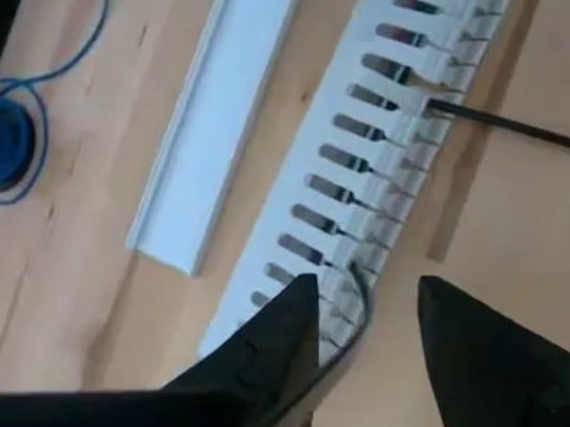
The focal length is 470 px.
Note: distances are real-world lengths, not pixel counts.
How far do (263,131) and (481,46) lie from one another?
12.7 centimetres

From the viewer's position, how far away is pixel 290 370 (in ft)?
0.208

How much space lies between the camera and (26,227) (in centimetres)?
35.1

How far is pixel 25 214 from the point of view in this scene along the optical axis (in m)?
0.353

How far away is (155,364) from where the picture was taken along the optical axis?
0.291m

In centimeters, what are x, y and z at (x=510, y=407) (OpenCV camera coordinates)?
(3.1, 2.7, 6.2)

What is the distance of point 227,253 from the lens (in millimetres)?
278

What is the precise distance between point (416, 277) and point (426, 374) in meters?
0.047

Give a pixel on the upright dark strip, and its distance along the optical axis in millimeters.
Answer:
[365,306], 236 millimeters

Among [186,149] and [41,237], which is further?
[41,237]

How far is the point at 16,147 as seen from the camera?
352 mm

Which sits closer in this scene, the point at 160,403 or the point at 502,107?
the point at 160,403

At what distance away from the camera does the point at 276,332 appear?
0.074m

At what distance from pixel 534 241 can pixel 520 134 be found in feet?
0.170

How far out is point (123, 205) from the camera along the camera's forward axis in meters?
0.315

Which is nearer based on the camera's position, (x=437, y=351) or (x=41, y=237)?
(x=437, y=351)

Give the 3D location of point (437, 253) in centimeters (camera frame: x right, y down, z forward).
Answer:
(7.6, 2.0, 22.6)

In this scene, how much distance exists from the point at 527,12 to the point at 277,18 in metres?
0.138
